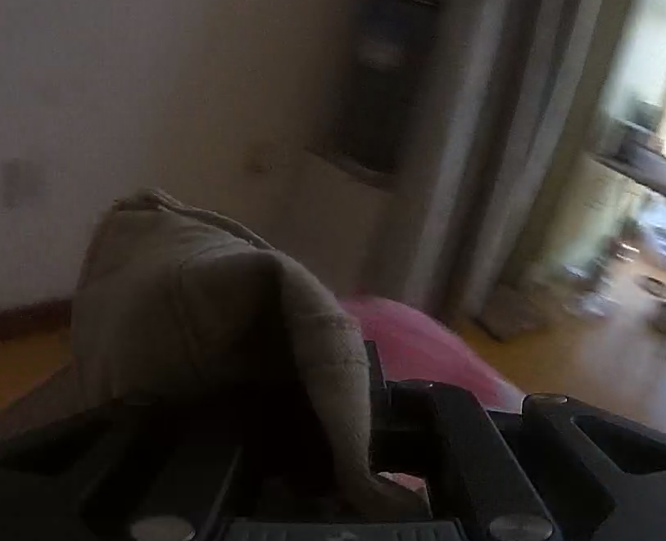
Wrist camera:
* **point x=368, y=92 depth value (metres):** 1.23
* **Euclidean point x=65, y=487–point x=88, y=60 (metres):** 0.98
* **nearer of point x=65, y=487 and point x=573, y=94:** point x=65, y=487
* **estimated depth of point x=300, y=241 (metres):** 1.39
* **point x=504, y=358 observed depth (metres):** 1.37
